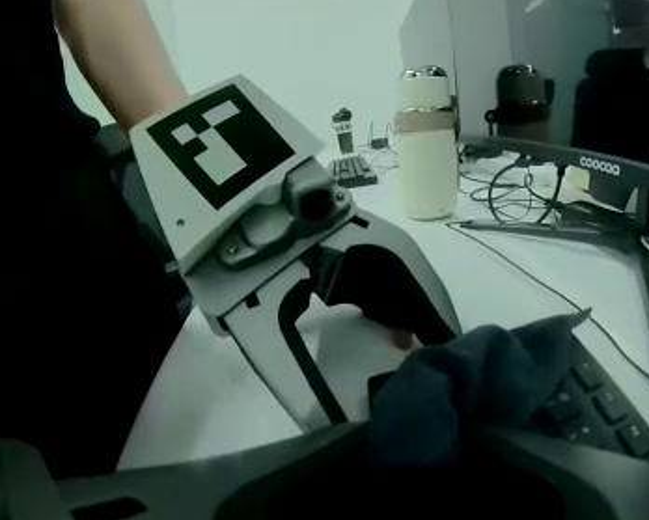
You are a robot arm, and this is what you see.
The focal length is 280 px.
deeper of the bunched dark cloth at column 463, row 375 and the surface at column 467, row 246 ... the surface at column 467, row 246
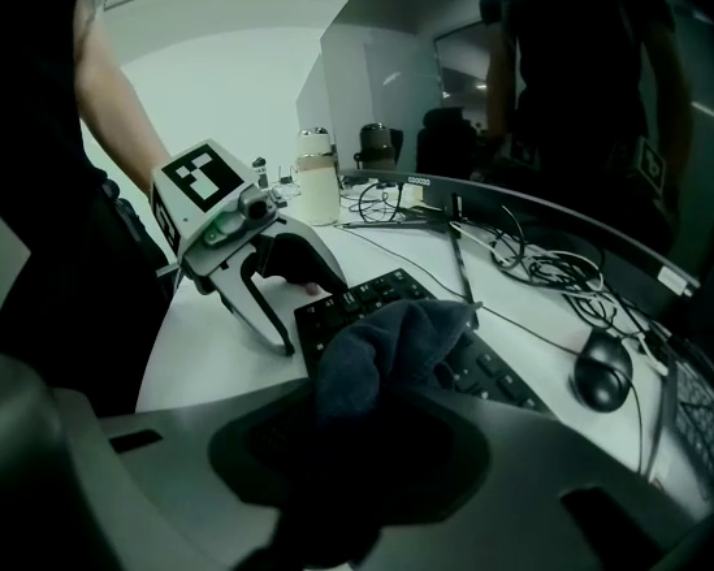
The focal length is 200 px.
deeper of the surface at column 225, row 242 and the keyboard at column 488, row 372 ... the surface at column 225, row 242
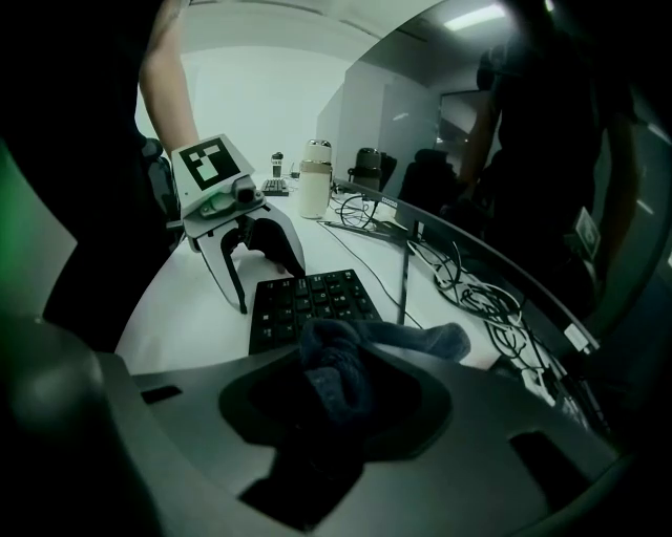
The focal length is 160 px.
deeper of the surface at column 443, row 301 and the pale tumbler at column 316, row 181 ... the pale tumbler at column 316, row 181
